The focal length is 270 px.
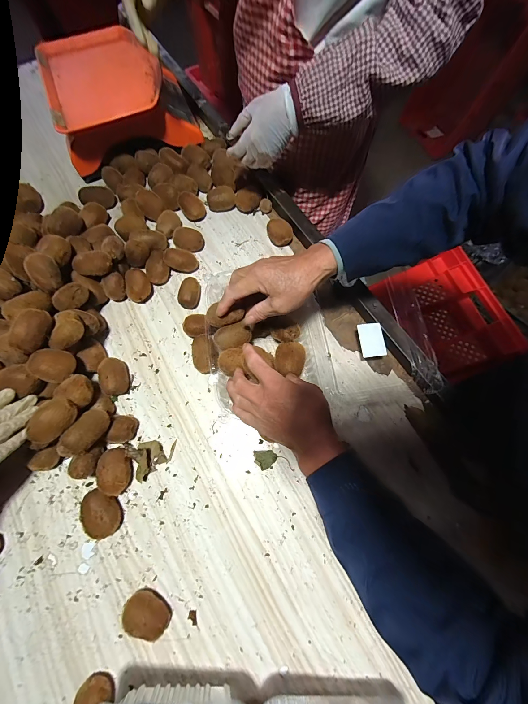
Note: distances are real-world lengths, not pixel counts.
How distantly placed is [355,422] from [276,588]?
267mm

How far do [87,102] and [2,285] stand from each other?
0.42 meters

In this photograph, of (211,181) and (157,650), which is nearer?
(157,650)

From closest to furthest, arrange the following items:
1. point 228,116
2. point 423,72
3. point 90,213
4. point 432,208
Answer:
point 432,208, point 423,72, point 90,213, point 228,116

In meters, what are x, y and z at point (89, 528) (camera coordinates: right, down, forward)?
(-0.249, 0.251, 0.381)

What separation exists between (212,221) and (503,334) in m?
0.76

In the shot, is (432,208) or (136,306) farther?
(136,306)

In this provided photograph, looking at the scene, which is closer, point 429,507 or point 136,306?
point 429,507

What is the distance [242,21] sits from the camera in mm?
438

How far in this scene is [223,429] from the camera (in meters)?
0.45

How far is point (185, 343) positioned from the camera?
50.2cm

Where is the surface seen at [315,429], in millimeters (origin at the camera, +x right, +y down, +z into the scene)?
(56, 85, 291)

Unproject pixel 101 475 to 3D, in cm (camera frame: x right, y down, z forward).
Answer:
(-24.3, 18.5, 40.1)

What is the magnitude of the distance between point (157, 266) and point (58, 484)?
1.341 ft

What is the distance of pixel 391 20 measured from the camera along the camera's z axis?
344 millimetres

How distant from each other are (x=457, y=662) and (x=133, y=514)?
405mm

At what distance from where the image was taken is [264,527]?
40.3 cm

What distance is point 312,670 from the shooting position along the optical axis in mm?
355

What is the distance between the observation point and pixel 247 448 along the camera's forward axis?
0.44m

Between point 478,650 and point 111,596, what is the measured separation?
43.8 centimetres

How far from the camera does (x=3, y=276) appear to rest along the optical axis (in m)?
0.47

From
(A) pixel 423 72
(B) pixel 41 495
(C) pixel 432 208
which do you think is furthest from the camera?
(B) pixel 41 495

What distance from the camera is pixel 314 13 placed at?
1.210 ft
